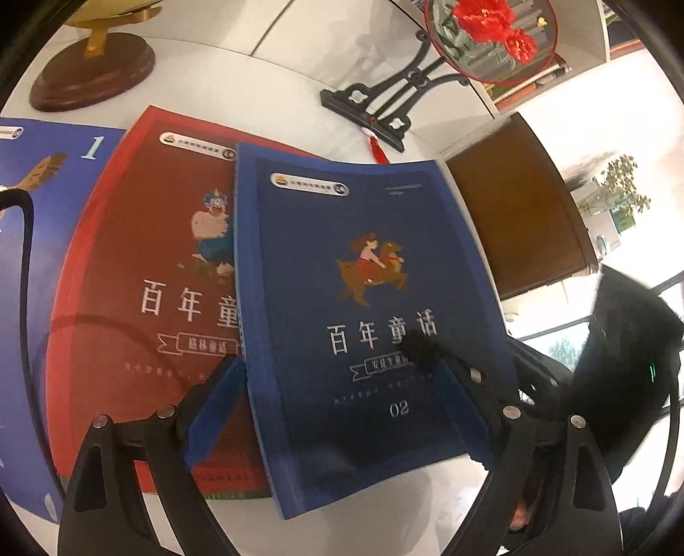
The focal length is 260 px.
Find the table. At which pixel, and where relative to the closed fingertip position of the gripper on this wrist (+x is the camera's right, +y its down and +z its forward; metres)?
[256,94], offset (-0.086, -0.234, 0.081)

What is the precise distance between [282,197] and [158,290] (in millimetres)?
91

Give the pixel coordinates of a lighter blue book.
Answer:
[53, 235]

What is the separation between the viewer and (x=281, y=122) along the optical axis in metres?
0.219

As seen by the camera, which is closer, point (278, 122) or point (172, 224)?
point (172, 224)

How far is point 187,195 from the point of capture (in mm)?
123

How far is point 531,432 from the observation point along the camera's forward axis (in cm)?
5.3

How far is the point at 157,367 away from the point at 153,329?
0.017 meters

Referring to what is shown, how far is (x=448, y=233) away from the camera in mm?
183

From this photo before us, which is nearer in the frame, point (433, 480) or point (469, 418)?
point (469, 418)

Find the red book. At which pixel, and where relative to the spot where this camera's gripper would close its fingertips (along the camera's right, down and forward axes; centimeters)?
[154,273], offset (-8.7, -4.0, -2.8)

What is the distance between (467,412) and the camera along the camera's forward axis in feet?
0.242

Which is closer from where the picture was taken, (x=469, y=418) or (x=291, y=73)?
(x=469, y=418)

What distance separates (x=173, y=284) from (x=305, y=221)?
8.4cm

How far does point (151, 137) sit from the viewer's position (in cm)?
11.5

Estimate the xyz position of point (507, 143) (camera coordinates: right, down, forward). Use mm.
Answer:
(390, -329, 450)

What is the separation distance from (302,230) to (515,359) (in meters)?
0.167

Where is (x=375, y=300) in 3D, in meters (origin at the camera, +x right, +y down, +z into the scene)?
(0.022, 0.009, 0.157)

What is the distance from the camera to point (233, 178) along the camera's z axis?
0.476ft

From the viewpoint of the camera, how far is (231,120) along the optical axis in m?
0.180
